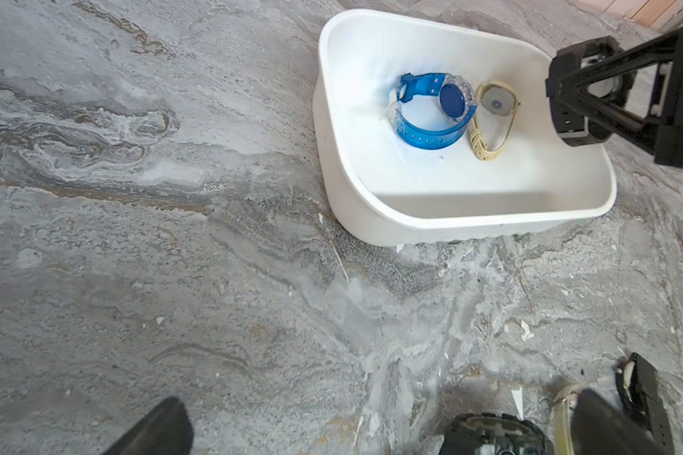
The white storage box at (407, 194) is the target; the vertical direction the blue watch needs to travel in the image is down.
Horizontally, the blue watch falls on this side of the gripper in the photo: right
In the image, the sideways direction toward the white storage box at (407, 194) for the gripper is right.
